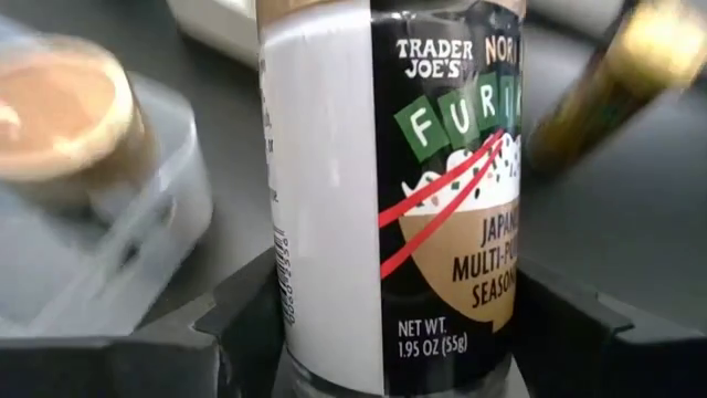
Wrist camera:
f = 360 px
**Tell me: the surface at column 568, row 145 or the surface at column 498, row 34, which is nearer the camera? Reply in plain English.**
I'd say the surface at column 498, row 34.

**Tell me how far into the scene the surface at column 235, row 312 sits, measured from the camera. Reply in plain English.**
67 millimetres or so.

**Which is nearer to the camera, would you say: the surface at column 516, row 335 or the surface at column 13, row 286? Reply in plain English.**
The surface at column 516, row 335.

**Straight-line distance, the surface at column 13, row 286 to the surface at column 498, row 34? Reply in plain English.**
Approximately 282 millimetres.

**Judging from the image, how far is the surface at column 516, row 335 from the surface at column 507, row 167? Reply in plain English.**
My estimate is 44 millimetres.

**is the camera less than 100 millimetres away from the surface at column 615, row 140
Return a boolean.**
false

